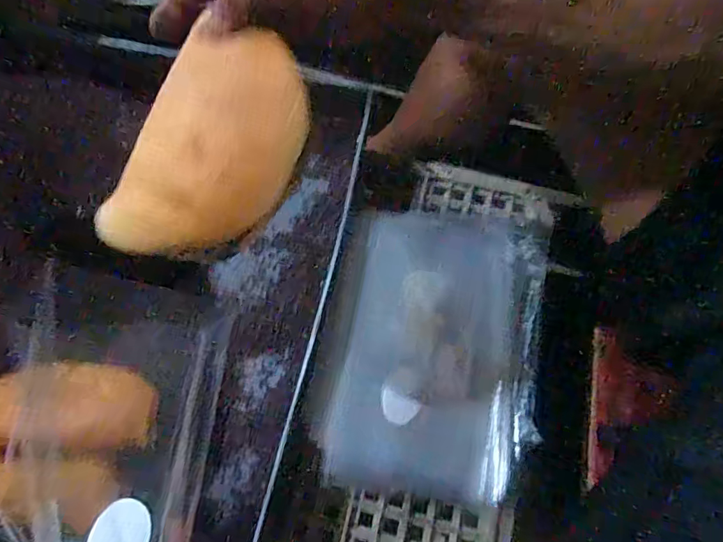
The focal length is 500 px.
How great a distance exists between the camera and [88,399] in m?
0.42

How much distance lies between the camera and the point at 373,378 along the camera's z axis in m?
0.45

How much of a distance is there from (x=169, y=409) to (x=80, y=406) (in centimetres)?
7.0

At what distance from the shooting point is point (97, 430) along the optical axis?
1.348ft

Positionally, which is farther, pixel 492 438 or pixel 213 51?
pixel 492 438

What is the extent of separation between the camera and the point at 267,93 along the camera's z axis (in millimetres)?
256

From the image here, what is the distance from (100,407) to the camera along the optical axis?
420mm

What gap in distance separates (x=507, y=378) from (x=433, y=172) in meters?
0.23

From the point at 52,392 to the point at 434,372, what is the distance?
32.2cm

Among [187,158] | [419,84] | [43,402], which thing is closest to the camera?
[187,158]

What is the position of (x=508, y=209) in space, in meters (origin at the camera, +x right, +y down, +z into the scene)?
(0.156, -0.065, 0.530)

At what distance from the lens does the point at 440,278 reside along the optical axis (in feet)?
1.52

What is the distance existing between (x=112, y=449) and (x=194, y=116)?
0.981 feet

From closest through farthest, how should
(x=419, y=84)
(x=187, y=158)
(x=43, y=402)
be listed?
(x=187, y=158) → (x=43, y=402) → (x=419, y=84)

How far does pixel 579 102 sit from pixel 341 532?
1.453 feet

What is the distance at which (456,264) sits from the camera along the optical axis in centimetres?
46.8

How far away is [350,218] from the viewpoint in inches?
18.64

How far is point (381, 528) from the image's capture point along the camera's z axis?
429 mm

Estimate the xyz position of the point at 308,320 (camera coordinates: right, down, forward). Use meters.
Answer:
(-0.051, 0.048, 0.480)

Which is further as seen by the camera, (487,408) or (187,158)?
(487,408)

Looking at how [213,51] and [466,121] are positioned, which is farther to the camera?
[466,121]

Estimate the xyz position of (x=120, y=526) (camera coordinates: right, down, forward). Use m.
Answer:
(-0.125, 0.132, 0.259)

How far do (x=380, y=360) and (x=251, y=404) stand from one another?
126 mm
